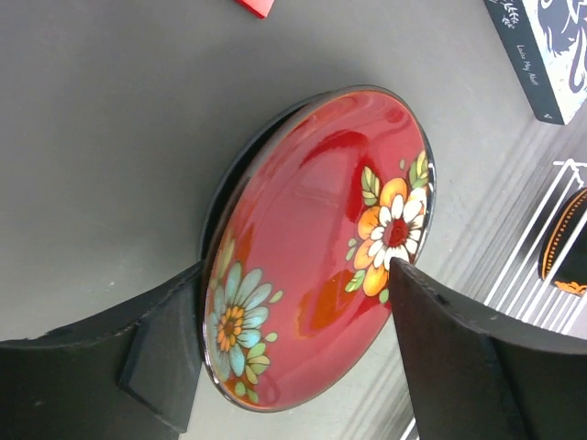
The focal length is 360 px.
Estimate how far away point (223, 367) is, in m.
0.144
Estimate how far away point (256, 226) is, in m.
0.144
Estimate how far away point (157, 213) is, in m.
0.150
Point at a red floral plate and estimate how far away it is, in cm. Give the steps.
Location: (333, 197)
Edge pixels: (237, 403), (387, 91)
Span in the image = sqrt((387 - 237)^2 + (403 - 91)^2) = 346 px
Physical span: about 14.9 cm
Depth = focal length * physical span / span in the image = 360 * 14.9 / 346 = 15.5 cm
